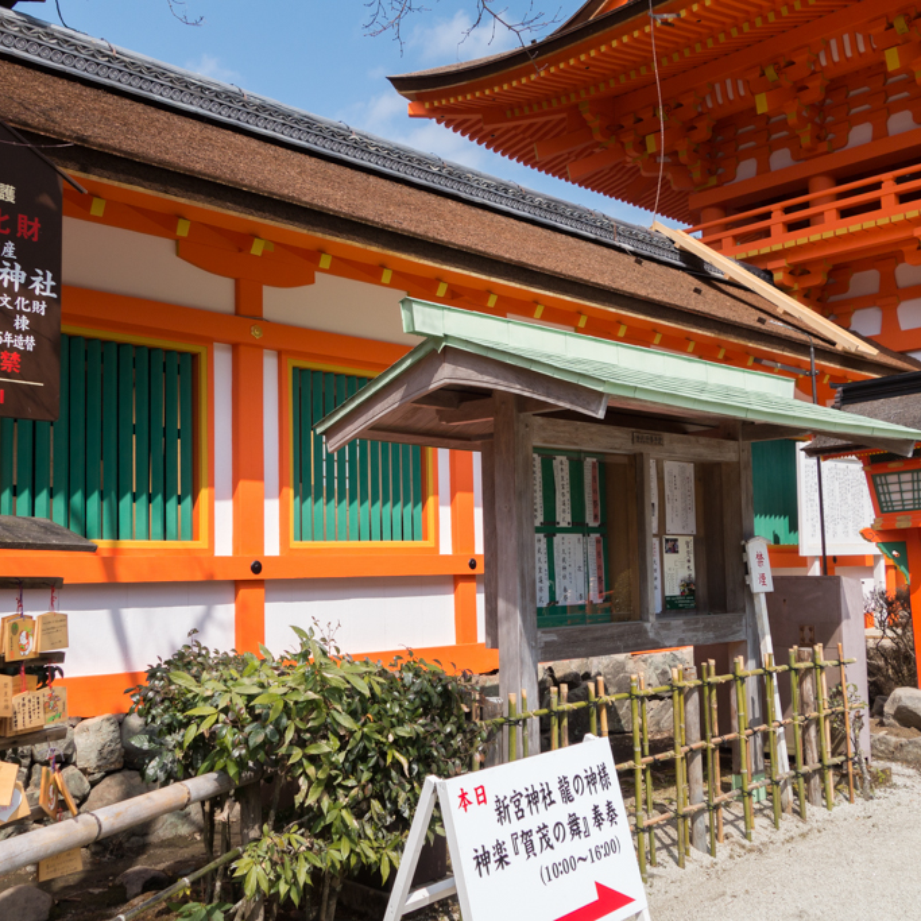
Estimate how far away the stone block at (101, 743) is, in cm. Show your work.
Endpoints: (97, 716), (97, 779)
Actual size ≈ 35.0 cm
Apparent size = 779 - 716 = 63 px
Focal length ≈ 920 px
Distance = focal length × actual size / apparent size = 920 × 35.0 / 63 = 511.1 cm
